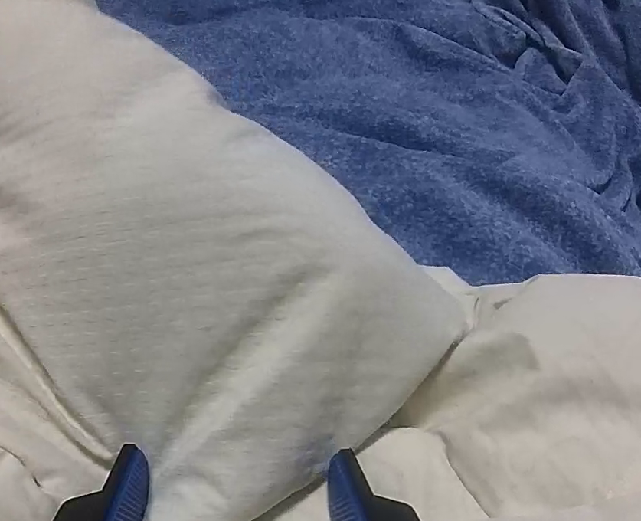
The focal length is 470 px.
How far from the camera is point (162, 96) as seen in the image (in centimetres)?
12.5

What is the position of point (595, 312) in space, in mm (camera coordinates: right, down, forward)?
(99, 13, 148)

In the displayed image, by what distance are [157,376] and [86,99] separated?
83mm

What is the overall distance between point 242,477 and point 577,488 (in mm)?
89

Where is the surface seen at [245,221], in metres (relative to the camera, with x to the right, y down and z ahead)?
(-0.017, -0.009, 0.110)

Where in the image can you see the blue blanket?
[545,100]

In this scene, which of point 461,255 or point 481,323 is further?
point 461,255

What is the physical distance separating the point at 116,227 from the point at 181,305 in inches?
1.03

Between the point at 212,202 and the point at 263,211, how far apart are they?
0.012 meters

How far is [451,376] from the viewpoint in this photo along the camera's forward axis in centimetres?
12.8

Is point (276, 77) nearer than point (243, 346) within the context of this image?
No

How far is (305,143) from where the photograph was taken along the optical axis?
0.927 feet

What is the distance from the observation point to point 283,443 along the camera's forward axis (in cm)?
10.1

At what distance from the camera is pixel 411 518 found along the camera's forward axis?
83 millimetres

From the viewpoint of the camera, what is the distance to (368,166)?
0.856ft

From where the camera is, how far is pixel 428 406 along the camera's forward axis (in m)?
0.125

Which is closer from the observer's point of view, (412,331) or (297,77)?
(412,331)

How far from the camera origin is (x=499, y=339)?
0.454 feet
